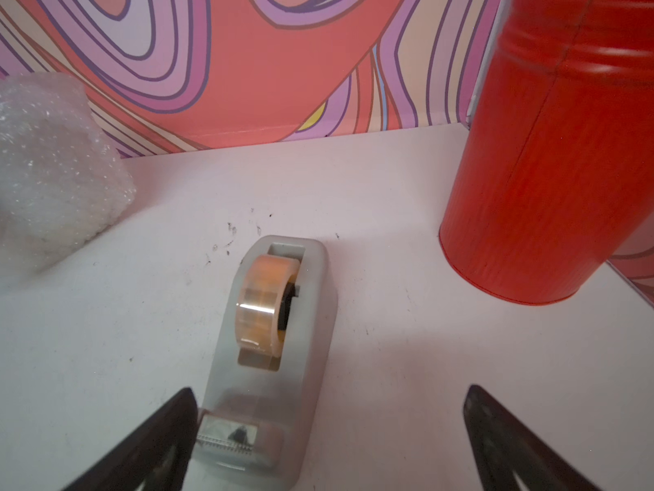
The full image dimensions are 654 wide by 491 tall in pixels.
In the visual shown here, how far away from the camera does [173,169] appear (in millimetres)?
333

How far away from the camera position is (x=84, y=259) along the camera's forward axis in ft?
0.789

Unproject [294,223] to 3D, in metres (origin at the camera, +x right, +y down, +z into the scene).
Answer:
(-0.030, -0.019, 0.263)

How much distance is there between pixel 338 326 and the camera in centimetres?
18.8

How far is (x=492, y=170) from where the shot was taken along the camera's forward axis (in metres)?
0.159

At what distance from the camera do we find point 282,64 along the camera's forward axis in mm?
349

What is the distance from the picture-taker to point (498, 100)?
0.145 m

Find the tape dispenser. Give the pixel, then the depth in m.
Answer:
(276, 361), 0.141 m

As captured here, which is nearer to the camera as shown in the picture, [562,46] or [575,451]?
[562,46]

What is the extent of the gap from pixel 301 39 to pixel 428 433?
15.19 inches

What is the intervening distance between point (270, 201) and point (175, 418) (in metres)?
0.223

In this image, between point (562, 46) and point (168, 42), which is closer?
point (562, 46)

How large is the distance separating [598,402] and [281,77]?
0.412 m

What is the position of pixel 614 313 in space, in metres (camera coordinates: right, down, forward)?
(0.205, 0.045, 0.189)

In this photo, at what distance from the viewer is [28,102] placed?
0.214 metres

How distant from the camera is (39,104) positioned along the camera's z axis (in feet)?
0.716

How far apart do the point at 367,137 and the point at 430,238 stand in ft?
0.626

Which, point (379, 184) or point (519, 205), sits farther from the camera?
point (379, 184)
